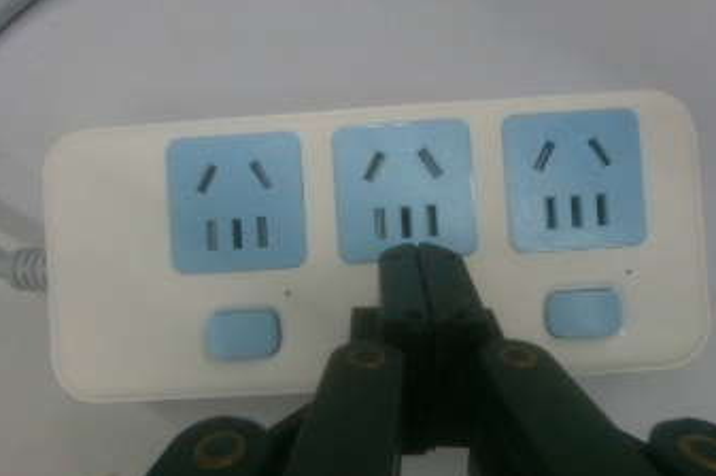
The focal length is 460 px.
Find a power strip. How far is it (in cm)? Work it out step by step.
Pixel: (372, 245)
Edges: (49, 268), (700, 225)
Size in pixels = sqrt((700 - 49)^2 + (268 - 225)^2) = 652 px
Real size ≈ 16.3 cm
Depth = focal length * real size / size in pixels = 460 * 16.3 / 652 = 11.5 cm
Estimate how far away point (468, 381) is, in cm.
7.7
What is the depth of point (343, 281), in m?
0.114
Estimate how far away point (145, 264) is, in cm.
11.5
